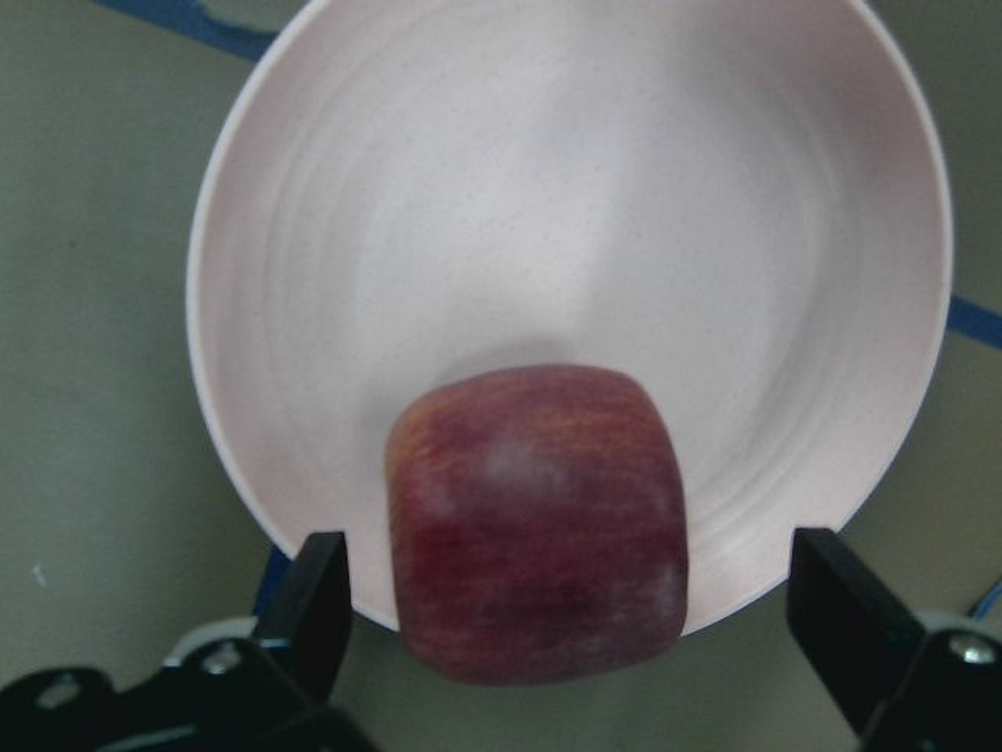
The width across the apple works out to 64 millimeters.
